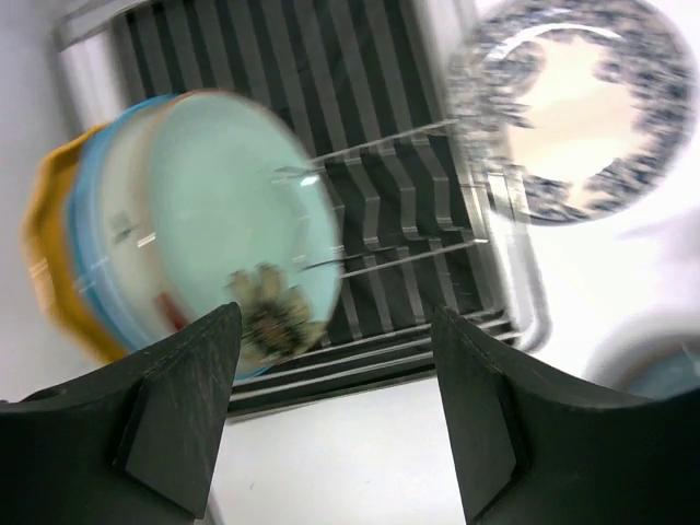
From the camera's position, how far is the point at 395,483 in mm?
444

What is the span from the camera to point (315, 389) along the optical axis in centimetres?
40.5

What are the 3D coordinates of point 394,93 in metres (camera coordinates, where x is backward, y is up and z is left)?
(-0.376, 0.149, -0.035)

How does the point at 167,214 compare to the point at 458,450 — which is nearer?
the point at 458,450

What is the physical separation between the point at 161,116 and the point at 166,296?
10.9cm

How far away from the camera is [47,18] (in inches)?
19.36

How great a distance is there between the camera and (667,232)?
0.406m

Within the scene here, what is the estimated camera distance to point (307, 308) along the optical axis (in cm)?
34.5

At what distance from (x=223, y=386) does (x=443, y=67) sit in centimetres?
37.8

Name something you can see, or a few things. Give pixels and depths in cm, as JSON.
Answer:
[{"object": "mint green plate", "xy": [235, 219], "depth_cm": 30.4}]

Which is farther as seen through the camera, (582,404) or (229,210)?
(229,210)

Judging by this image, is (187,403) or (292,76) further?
(292,76)

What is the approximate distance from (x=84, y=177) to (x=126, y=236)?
39 millimetres

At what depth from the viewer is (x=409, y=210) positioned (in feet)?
1.244

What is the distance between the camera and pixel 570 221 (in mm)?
416

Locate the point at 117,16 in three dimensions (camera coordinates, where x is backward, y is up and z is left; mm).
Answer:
(-415, 240, 231)

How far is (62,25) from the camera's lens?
1.458 feet
